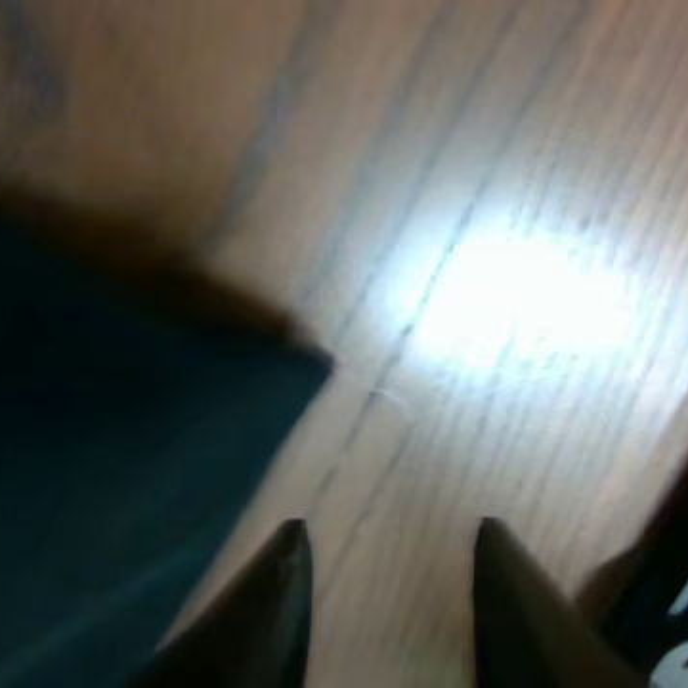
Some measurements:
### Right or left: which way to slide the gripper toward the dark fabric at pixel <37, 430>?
left

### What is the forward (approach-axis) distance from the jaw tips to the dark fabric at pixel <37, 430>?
approx. 0.042 metres

